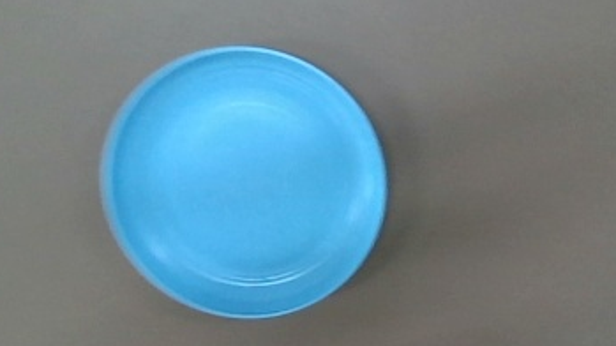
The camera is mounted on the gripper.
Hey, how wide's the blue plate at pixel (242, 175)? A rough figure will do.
About 197 millimeters
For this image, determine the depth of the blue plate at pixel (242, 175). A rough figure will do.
About 494 millimeters
